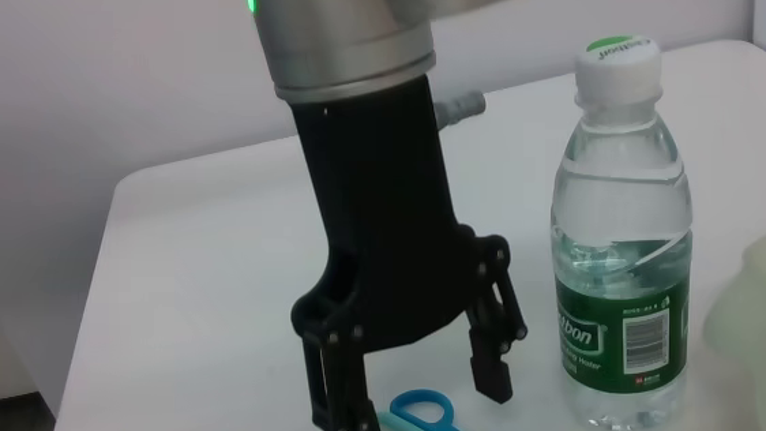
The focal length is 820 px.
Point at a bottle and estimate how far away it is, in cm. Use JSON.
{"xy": [622, 194], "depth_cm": 33.0}
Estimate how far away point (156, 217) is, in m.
0.661
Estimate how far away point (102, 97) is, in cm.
70.5
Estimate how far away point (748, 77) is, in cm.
72.3
